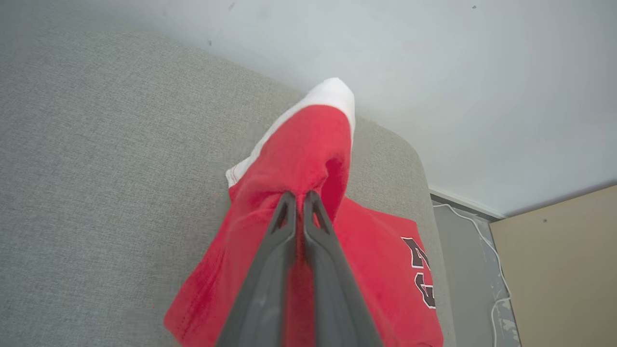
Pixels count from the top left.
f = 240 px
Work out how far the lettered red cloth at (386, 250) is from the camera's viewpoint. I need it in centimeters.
roughly 26.9 cm

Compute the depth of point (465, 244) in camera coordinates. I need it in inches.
roughly 32.2 in

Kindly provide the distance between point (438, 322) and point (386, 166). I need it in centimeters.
roughly 22.2 cm

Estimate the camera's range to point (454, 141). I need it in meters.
roughly 0.637 m

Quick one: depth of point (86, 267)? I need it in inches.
roughly 6.8 in

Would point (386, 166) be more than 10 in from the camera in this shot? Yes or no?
yes

